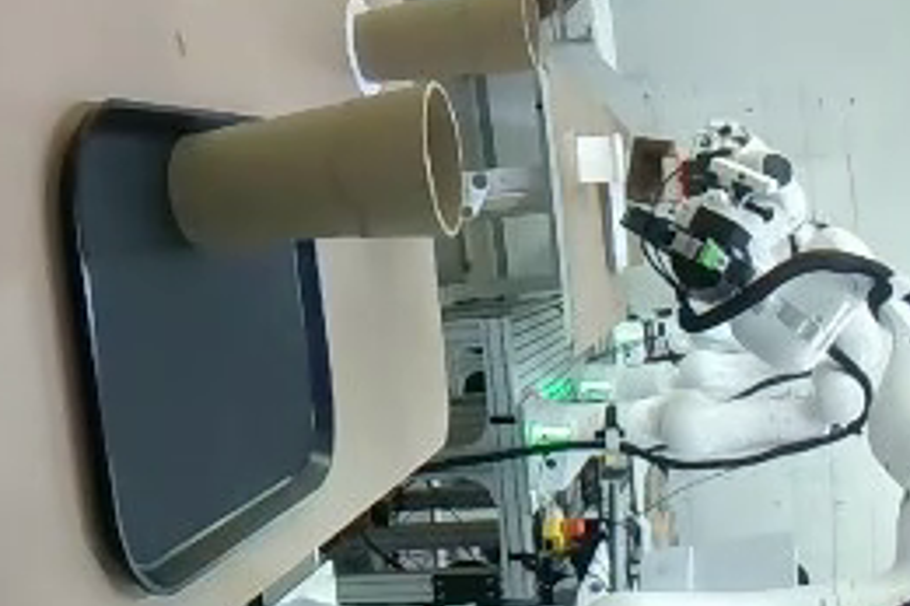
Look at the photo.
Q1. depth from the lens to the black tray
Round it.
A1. Its depth is about 0.76 m.

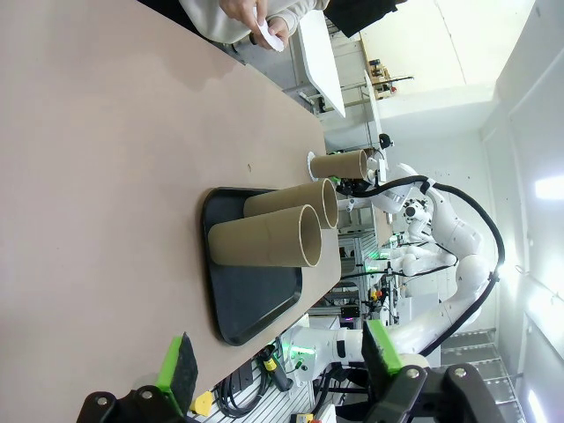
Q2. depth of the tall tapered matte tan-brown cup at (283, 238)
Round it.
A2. Its depth is about 0.41 m.

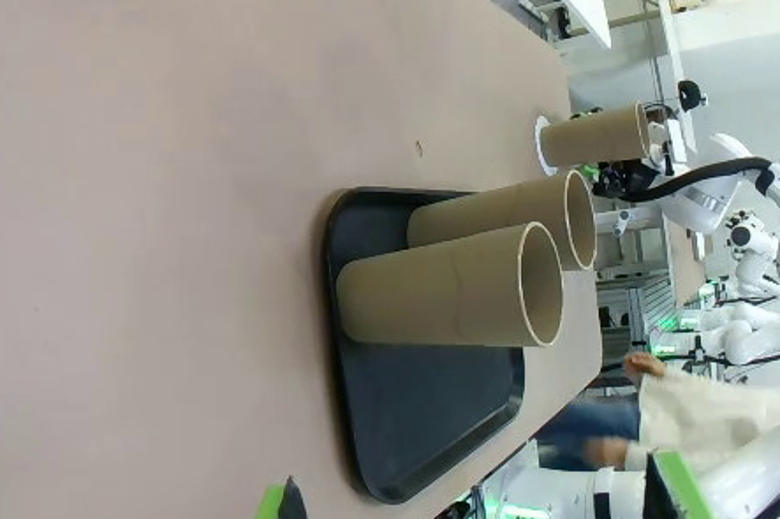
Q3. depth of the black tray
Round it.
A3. Its depth is about 0.57 m.

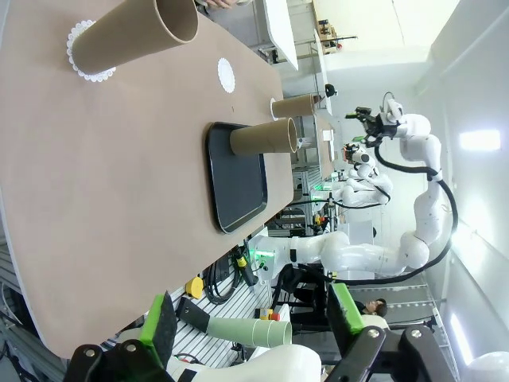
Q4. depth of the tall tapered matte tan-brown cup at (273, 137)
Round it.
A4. Its depth is about 0.67 m.

